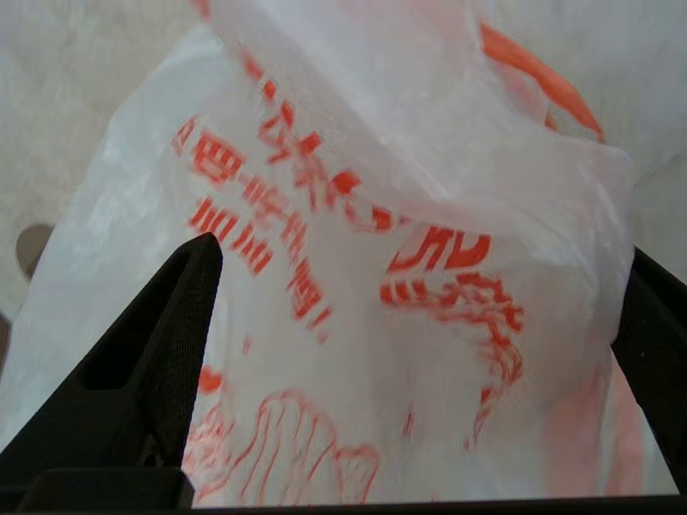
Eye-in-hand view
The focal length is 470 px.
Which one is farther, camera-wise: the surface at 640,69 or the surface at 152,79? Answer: The surface at 152,79.
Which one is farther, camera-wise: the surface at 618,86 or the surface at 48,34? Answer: The surface at 48,34.
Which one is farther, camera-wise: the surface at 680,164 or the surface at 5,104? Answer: The surface at 5,104.
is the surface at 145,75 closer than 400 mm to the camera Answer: Yes.
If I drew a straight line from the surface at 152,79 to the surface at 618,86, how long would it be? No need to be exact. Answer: 247 mm.
